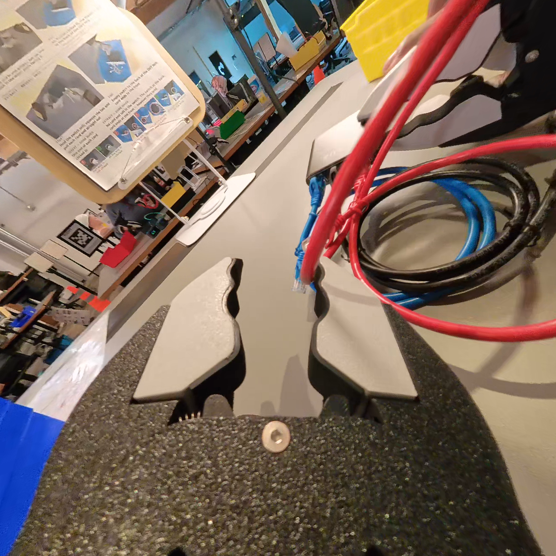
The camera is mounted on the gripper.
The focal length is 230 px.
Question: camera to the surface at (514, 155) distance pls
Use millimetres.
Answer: It's roughly 179 mm from the lens.

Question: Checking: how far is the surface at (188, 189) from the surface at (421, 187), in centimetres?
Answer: Best guess: 170.5 cm.

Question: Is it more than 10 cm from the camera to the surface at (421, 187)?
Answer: yes

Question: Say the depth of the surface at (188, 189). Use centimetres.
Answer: Its depth is about 164.3 cm.

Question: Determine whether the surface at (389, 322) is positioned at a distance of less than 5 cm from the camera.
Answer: no

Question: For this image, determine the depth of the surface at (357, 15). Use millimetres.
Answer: I'd estimate 387 mm.

